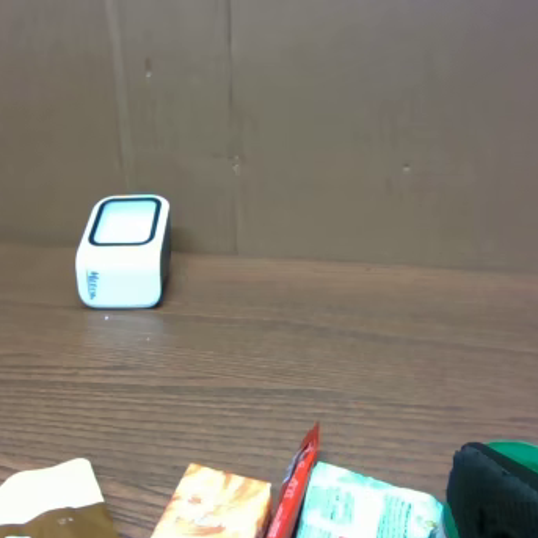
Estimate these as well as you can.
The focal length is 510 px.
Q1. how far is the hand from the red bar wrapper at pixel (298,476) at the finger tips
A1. 21.7 cm.

